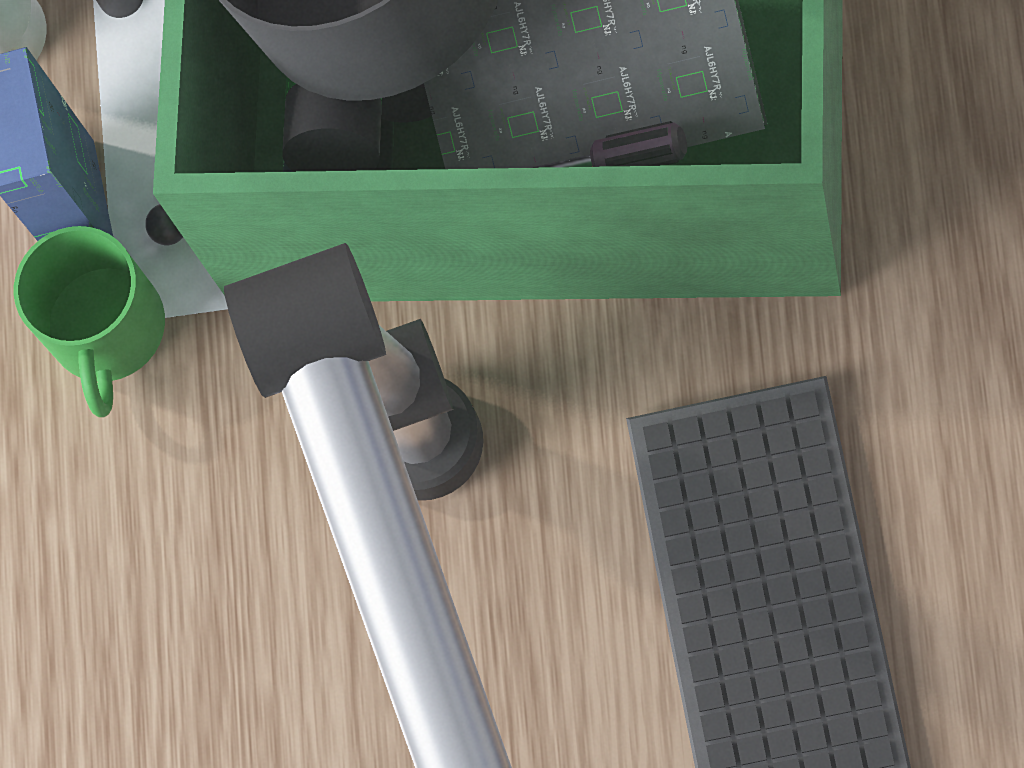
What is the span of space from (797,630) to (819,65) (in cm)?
36.1

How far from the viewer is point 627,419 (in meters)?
2.317

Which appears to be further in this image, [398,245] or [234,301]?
[398,245]

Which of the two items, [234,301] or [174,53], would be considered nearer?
[234,301]

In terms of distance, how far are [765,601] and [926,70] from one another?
0.371 meters

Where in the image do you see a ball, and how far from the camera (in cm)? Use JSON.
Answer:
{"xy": [161, 227], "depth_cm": 238.1}

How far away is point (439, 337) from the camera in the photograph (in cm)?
236.3

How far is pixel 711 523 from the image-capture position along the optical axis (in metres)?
2.286

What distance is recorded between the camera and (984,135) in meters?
2.351

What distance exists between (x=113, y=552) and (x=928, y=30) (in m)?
0.630

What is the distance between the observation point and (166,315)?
239.2 centimetres

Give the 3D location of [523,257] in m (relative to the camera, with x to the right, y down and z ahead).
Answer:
(0.007, -0.079, 2.276)

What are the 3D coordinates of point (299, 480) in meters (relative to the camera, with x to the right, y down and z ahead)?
(-0.137, 0.062, 2.349)

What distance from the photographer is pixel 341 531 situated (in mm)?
1792

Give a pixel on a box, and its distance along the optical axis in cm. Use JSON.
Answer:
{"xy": [45, 153], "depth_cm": 224.7}

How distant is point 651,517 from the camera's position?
7.531ft

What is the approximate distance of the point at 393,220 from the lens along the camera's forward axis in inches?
87.17

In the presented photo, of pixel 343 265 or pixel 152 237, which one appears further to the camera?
pixel 152 237

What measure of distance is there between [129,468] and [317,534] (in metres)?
0.134
